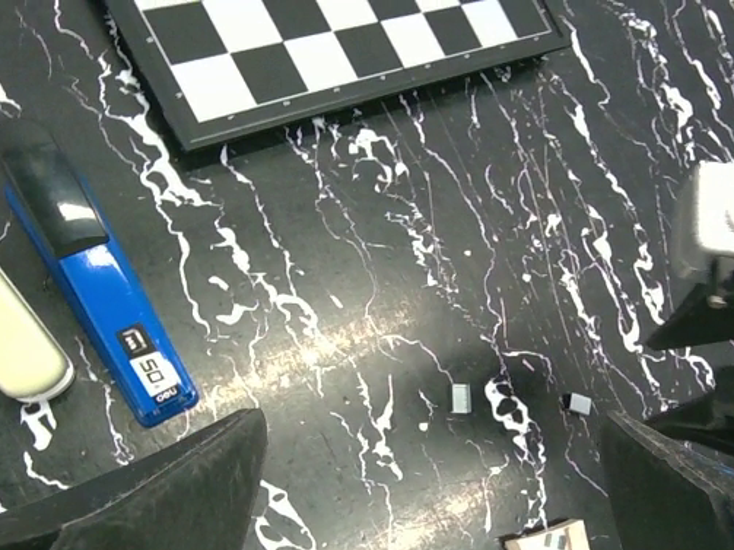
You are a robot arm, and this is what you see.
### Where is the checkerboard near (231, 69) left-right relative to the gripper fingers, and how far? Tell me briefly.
I'd say 122 mm to the left.

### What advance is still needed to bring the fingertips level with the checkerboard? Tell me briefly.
263 mm.

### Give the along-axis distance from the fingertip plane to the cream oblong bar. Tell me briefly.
About 75 mm.

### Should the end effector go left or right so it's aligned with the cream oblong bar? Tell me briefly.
Should be left.

